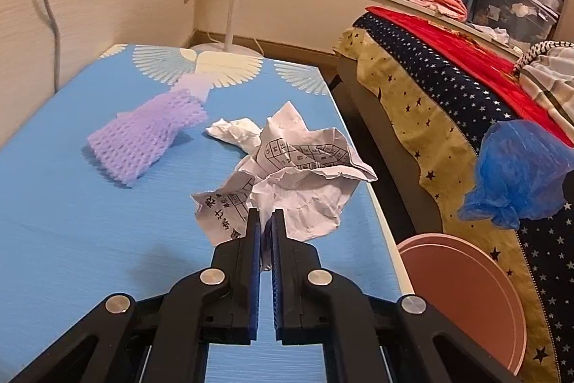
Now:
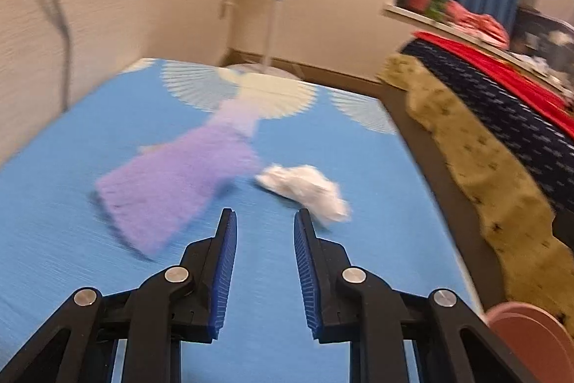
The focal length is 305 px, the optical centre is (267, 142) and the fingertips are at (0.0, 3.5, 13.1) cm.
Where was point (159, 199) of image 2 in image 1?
[133, 145]
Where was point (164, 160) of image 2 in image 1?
[137, 118]
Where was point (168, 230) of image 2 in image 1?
[140, 165]
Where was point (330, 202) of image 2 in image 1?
[259, 143]
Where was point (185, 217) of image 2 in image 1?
[151, 156]
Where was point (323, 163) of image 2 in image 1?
[260, 117]
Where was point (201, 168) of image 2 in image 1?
[163, 122]
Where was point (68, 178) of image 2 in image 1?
[65, 139]
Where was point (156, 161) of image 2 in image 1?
[131, 120]
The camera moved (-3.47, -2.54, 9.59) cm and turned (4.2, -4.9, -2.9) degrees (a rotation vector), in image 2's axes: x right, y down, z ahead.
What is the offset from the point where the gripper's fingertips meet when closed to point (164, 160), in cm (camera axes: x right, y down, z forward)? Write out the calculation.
In image 1: (137, 118)
Lens distortion: too large to triangulate
Estimated depth ≈ 25.6 cm
Right of the camera ≈ -8.9 cm
Down from the camera ≈ 1.6 cm
Offset = (right, down, depth) − fingertips = (-8.9, 1.6, 25.6) − (0.0, 3.5, 13.1) = (-8.9, -1.9, 12.5) cm
Is that point where the fingertips would close? no
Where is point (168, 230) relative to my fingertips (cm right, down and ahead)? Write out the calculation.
In image 1: (140, 165)
Lens distortion: too large to triangulate
Estimated depth ≈ 21.9 cm
Right of the camera ≈ -7.6 cm
Down from the camera ≈ 6.8 cm
Offset = (right, down, depth) − fingertips = (-7.6, 6.8, 21.9) − (0.0, 3.5, 13.1) = (-7.6, 3.3, 8.8) cm
Is that point where the fingertips would close? no
